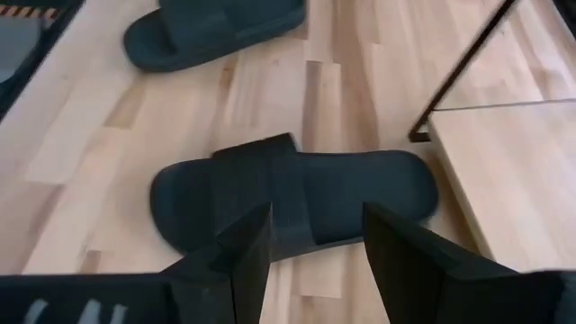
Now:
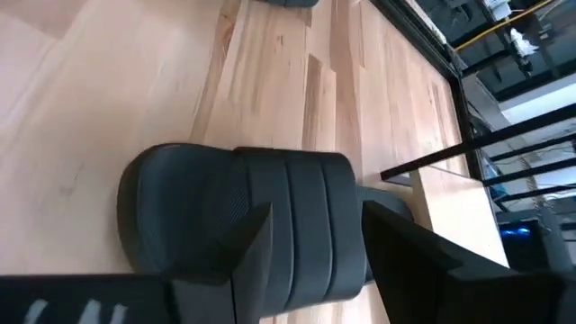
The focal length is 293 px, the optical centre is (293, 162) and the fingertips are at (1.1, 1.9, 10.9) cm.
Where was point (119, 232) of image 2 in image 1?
[158, 230]
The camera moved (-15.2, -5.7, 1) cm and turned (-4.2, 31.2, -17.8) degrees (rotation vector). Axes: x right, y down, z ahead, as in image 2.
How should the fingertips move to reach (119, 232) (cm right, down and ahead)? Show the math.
Same point in image 1: (158, 230)
Lens distortion: small
With the camera's turn undone = (158, 230) rotated by (4.2, -31.2, 17.8) degrees = (-159, 136)
Shift in x = -159 - 119 = -278 px
Pixels from centre = -159 - 293 = -452 px
Depth = (focal length * move right - pixels from centre * move ahead) / shift = (293 * (-15.2) - (-452) * 1) / (-278) = (-4453.6 - (-452)) / (-278) = -4001.6 / (-278) = 14.4 cm
Right of the camera ≈ -8.7 cm
Down from the camera ≈ 3.5 cm
Offset = (right, down, depth) - fingertips = (-8.7, 3.5, 14.4) - (1.1, 1.9, 10.9) = (-9.8, 1.6, 3.5) cm
Between the fingers? no
